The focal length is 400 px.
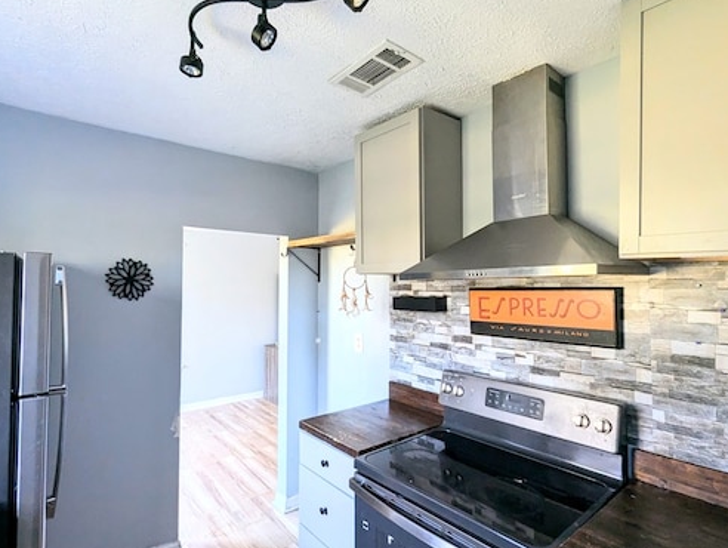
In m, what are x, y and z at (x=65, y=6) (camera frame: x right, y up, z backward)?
(-0.93, 0.83, -1.20)

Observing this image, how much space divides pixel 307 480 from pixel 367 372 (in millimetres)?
798

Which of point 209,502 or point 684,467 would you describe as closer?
point 684,467

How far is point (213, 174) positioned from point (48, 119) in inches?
34.5

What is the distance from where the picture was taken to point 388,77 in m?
1.69

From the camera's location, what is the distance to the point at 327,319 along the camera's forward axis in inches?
117

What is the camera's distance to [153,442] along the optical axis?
2294 millimetres

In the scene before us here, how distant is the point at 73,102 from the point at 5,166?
0.46m

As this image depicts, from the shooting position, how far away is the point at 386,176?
2079 mm

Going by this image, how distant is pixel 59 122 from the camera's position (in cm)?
202

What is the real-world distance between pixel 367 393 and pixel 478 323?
38.9 inches

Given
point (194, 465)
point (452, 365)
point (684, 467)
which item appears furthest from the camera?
point (194, 465)

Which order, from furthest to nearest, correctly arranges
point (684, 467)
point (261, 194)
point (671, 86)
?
point (261, 194)
point (684, 467)
point (671, 86)

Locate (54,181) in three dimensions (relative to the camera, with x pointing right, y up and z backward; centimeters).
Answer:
(-162, 48, -200)

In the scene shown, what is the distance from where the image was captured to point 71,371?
2.03 m

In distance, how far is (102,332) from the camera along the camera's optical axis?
2.12 m

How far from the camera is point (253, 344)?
18.6ft

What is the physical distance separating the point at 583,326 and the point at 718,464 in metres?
0.56

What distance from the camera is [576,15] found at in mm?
1333

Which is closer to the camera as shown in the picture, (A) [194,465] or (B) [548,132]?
(B) [548,132]

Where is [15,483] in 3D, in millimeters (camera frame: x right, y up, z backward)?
(-1310, -787, -1431)

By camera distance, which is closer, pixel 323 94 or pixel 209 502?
pixel 323 94

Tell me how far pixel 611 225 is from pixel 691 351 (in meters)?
0.51
